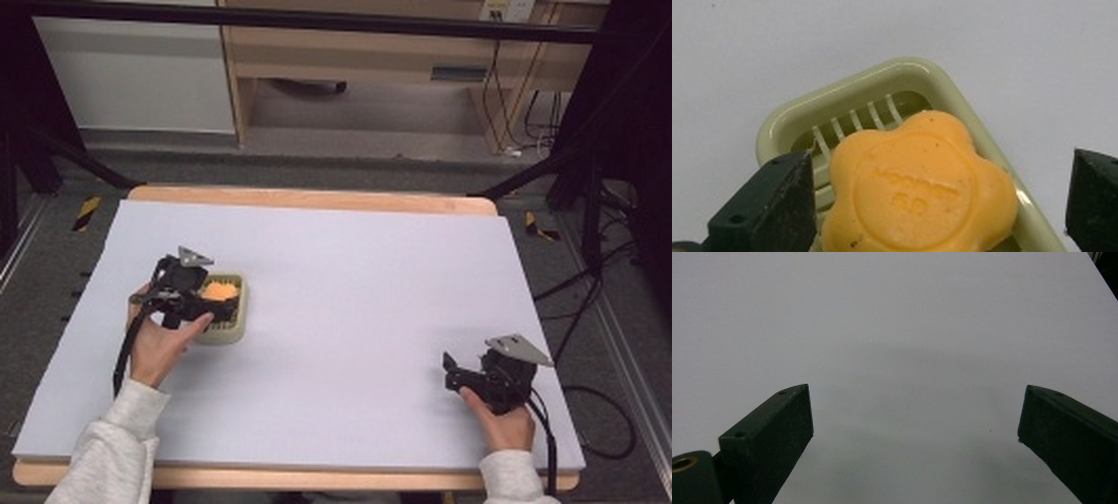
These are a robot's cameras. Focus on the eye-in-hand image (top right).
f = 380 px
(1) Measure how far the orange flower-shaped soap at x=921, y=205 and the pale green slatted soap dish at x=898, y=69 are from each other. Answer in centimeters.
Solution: 7.3
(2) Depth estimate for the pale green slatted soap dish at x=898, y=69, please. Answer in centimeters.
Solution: 16.8
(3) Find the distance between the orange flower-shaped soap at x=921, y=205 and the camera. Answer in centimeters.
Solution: 11.5
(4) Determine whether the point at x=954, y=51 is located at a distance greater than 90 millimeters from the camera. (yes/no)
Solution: yes
